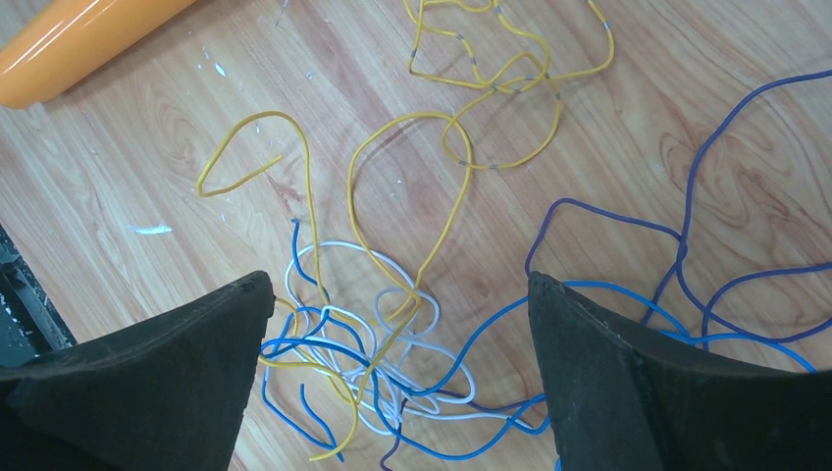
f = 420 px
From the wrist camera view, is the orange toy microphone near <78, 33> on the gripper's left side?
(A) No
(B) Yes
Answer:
(B)
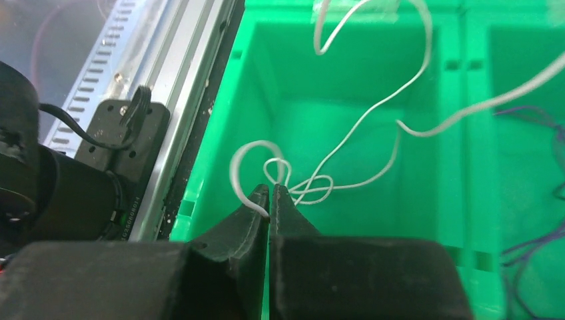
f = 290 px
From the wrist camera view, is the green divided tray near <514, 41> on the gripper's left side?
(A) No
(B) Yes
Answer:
(A)
